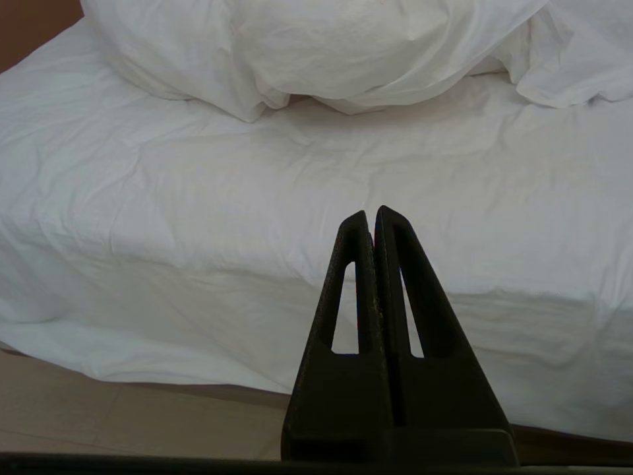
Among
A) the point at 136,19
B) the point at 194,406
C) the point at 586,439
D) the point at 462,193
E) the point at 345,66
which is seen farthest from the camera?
the point at 194,406

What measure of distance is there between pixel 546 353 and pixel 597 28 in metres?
0.462

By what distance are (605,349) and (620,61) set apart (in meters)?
0.423

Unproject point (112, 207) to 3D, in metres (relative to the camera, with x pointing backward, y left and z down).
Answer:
(-0.507, 0.235, -0.034)

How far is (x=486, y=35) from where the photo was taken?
18.05 inches

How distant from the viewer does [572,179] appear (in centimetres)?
47.5

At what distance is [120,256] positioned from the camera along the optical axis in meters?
0.505

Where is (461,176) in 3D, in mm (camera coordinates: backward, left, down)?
(-490, -166, -70)

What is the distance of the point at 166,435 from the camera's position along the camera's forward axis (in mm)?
856

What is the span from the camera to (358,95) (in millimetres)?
462

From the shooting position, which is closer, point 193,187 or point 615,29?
point 193,187

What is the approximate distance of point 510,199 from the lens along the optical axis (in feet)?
1.512

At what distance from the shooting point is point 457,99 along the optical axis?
1.979 ft

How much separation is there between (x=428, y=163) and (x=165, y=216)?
310 millimetres

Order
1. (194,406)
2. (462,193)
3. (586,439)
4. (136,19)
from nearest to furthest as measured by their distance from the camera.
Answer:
1. (462,193)
2. (586,439)
3. (136,19)
4. (194,406)

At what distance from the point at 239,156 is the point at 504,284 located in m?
0.335

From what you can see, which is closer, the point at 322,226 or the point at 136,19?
the point at 322,226

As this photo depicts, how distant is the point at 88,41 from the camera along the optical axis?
788 mm

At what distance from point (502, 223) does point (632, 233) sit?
0.129 meters

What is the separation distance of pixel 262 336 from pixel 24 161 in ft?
1.211

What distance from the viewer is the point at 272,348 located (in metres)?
0.535

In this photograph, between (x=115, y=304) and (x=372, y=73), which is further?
(x=115, y=304)

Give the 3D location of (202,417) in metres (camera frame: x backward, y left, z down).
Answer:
(-0.873, 0.230, 0.363)
